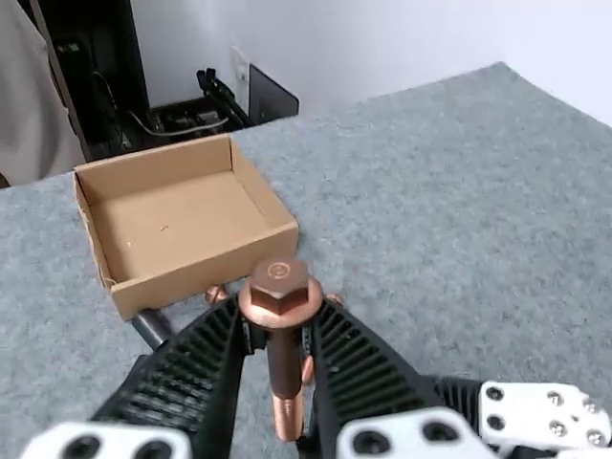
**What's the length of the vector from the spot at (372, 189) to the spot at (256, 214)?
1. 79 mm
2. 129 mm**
2. 129 mm

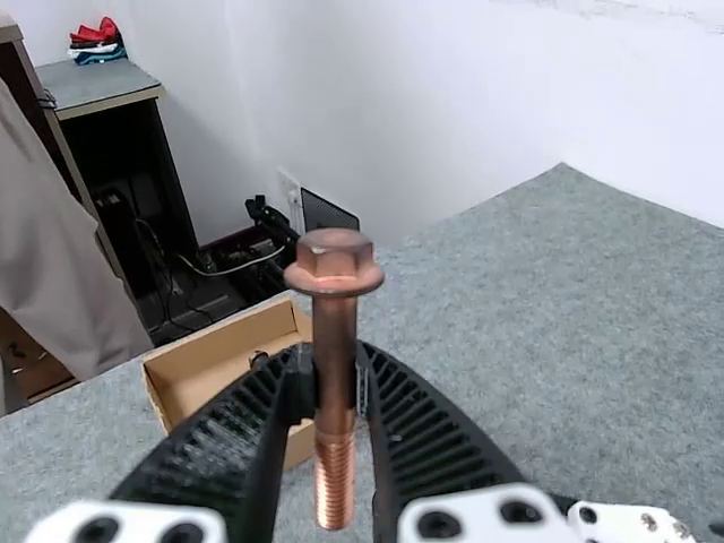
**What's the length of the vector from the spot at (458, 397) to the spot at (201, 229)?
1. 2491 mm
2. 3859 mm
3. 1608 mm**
3. 1608 mm

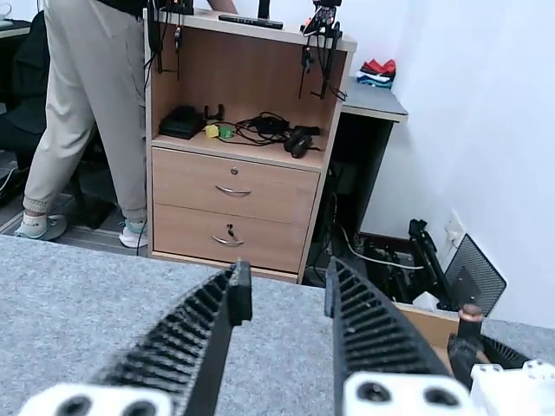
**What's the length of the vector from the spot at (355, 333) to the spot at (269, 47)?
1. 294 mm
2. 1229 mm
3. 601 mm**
2. 1229 mm

